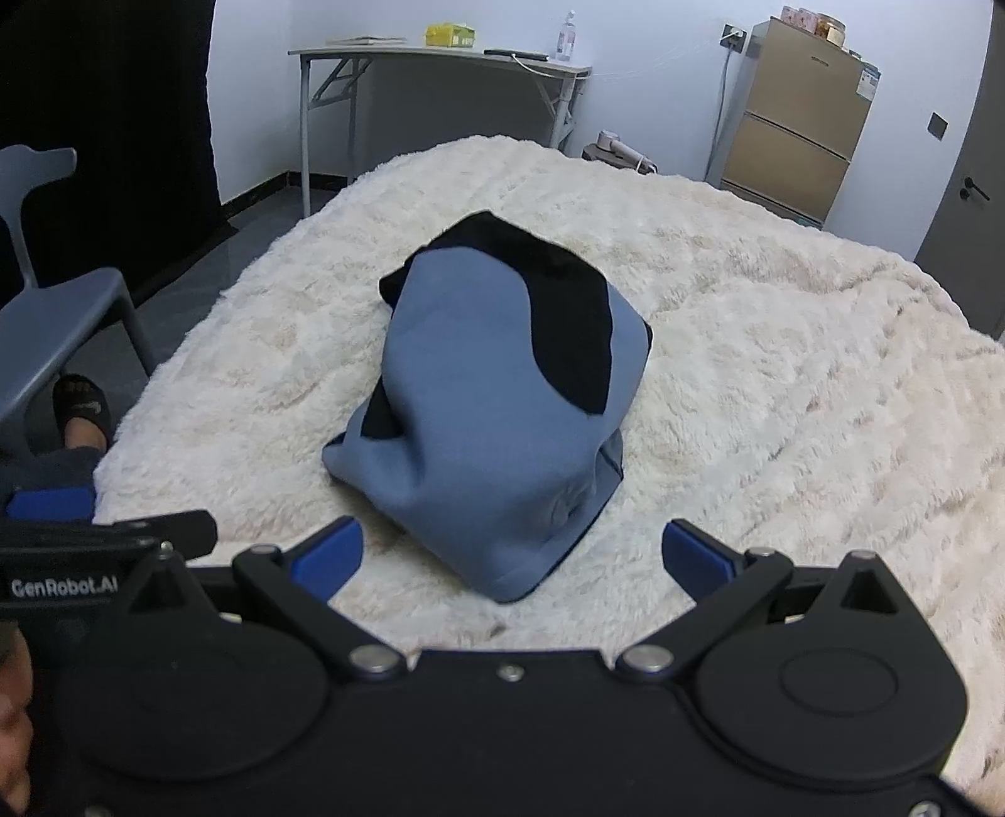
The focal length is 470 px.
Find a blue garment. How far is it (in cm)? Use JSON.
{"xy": [487, 438], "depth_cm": 28.6}
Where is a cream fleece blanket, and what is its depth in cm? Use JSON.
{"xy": [818, 410], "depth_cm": 44.2}
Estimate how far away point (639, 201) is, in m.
0.736
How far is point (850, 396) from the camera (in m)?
0.468
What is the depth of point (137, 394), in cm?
93.4
